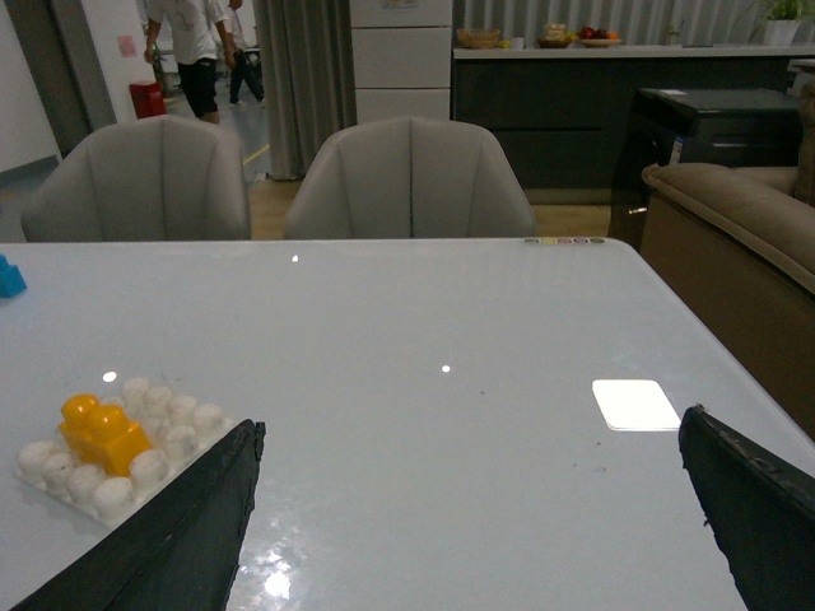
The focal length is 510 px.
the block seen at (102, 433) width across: 7 cm
